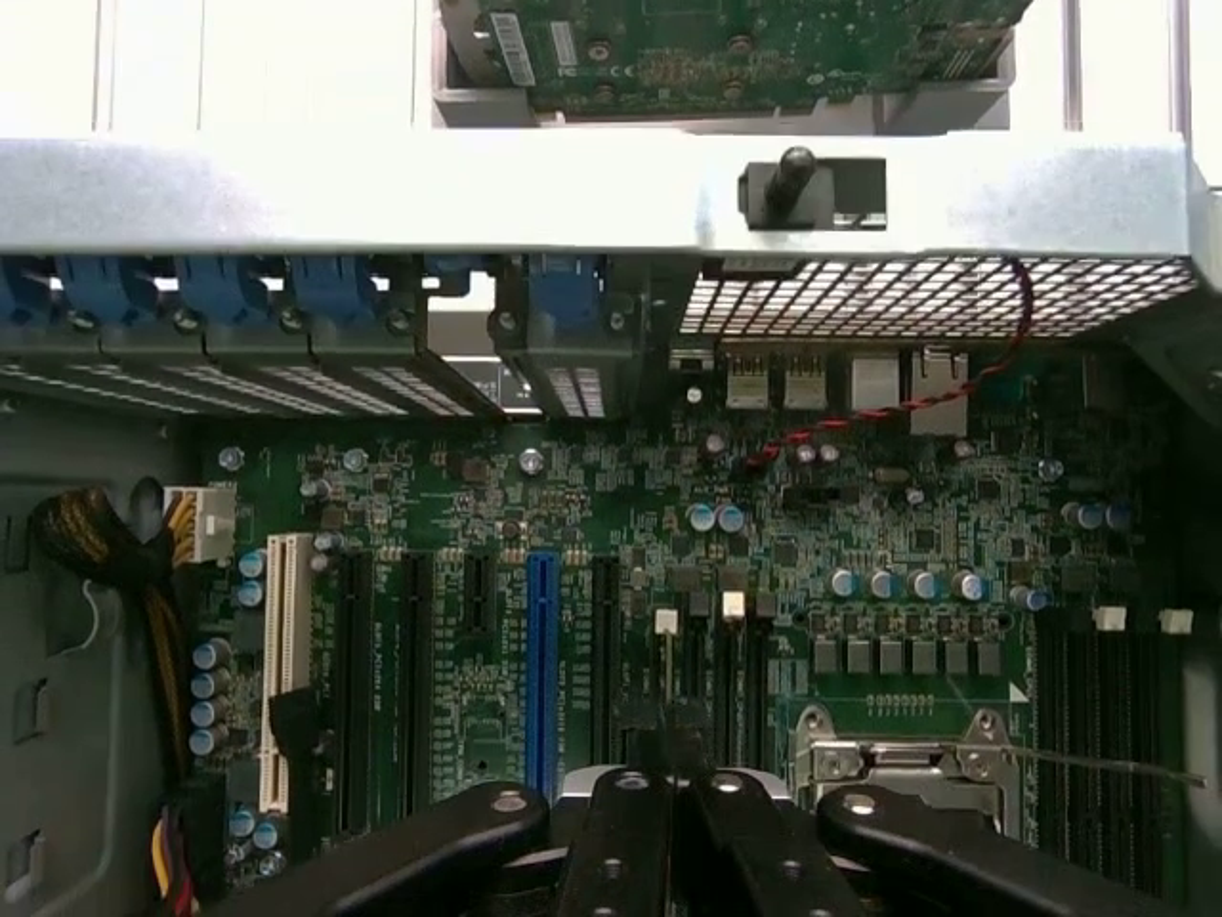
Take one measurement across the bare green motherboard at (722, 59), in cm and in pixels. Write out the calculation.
Actual size: about 14.9 cm
Edge pixels: (497, 59), (997, 59)
Apparent size = 997 - 497 = 500 px
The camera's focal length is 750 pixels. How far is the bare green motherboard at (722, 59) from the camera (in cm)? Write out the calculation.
Depth = focal length * actual size / apparent size = 750 * 14.9 / 500 = 22.4 cm
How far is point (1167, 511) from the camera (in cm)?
24.6
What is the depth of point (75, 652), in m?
0.203
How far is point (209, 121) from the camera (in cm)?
27.4
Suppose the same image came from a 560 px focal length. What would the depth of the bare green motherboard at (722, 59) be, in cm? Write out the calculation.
Depth = focal length * actual size / apparent size = 560 * 14.9 / 500 = 16.7 cm
